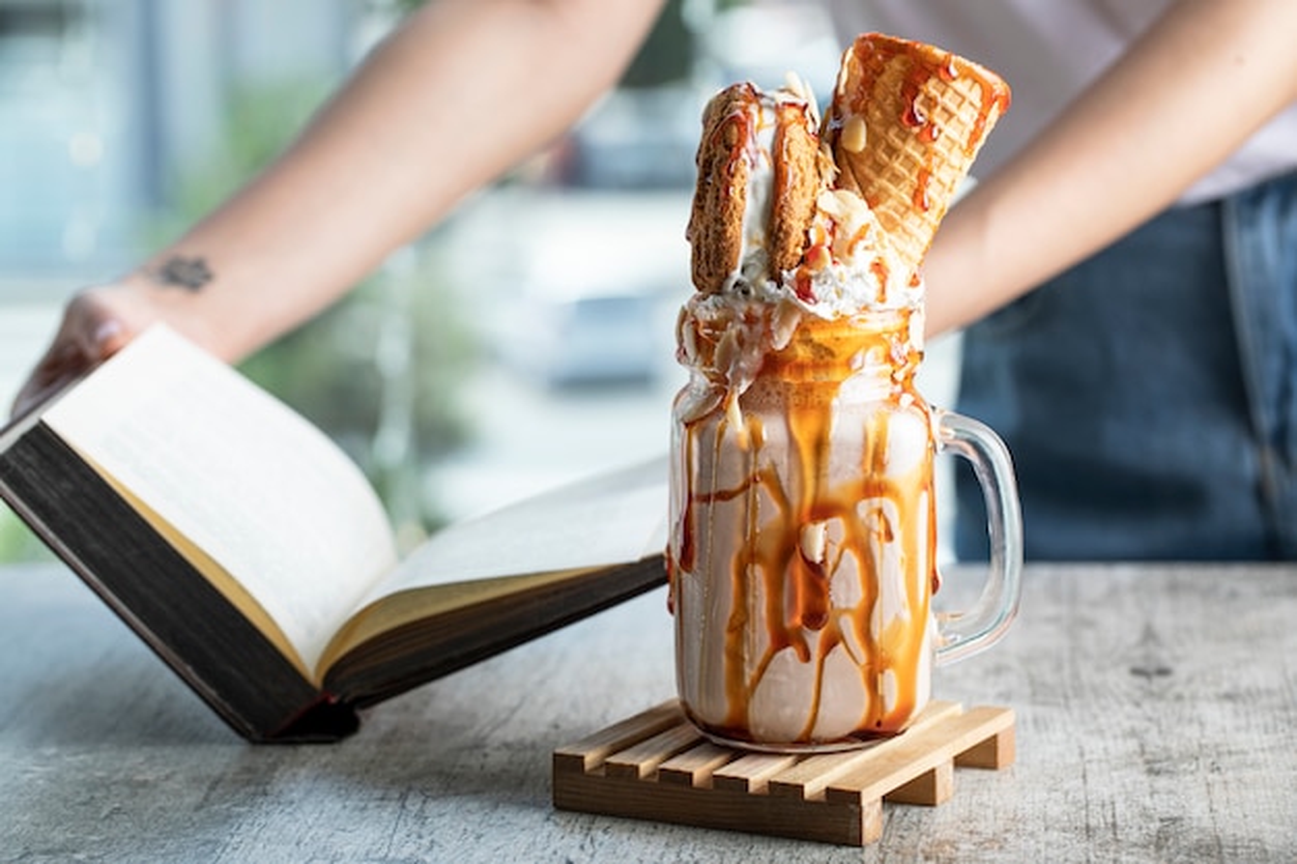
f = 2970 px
- Along the viewing direction, how far away is the glass mason jar handle located at x=1001, y=537 in cm? Roughly is fine. Leave out the unit.
= 92
- Given 50 centimetres, is the book page located at x=235, y=481 nearer the camera than that? (yes/no)
= no
- How far off is the wooden coaster located at x=773, y=784 from whoever took this picture in cm? Roughly is fine. Leave out the unit.
= 87
- What distance is there between the wooden coaster located at x=773, y=784 and the waffle cone located at x=910, y=131 in cm? Roughly is fine. Leave out the unit.
= 20
- How far is the milkshake located at x=811, y=409 from where the picture was taken in cm? Roughly is fine. Leave out the unit.
= 87
